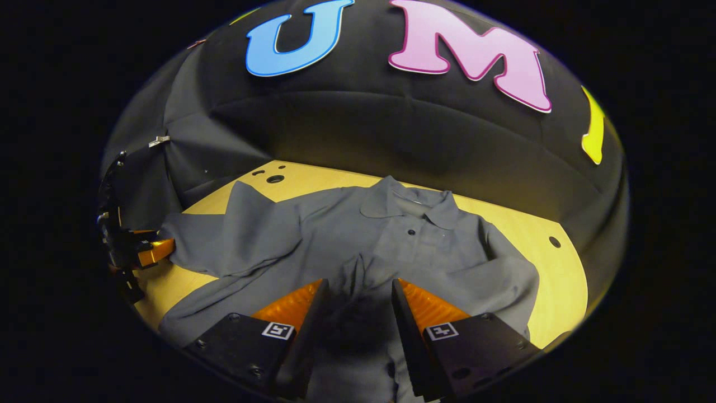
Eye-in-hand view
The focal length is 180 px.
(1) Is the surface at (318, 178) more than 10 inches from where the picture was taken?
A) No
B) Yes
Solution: B) Yes
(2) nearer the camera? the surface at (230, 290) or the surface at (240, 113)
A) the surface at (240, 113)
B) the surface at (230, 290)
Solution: B) the surface at (230, 290)
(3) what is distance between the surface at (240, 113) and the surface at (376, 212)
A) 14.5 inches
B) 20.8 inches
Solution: B) 20.8 inches
